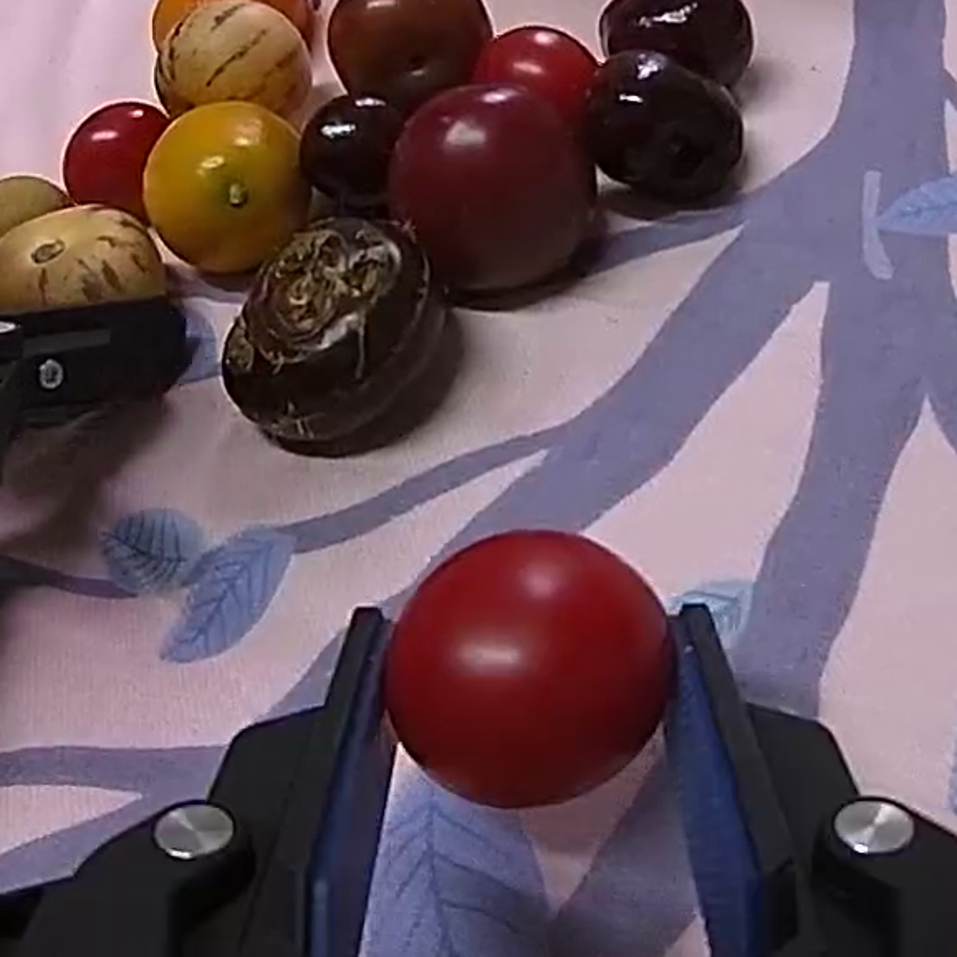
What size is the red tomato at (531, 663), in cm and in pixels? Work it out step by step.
Actual size ≈ 3.2 cm
Edge pixels: (425, 770), (628, 567)
Size in pixels = √((628 - 425)² + (770 - 567)²) = 287 px
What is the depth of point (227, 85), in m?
0.225
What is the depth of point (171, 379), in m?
0.199
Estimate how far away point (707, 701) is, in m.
0.096
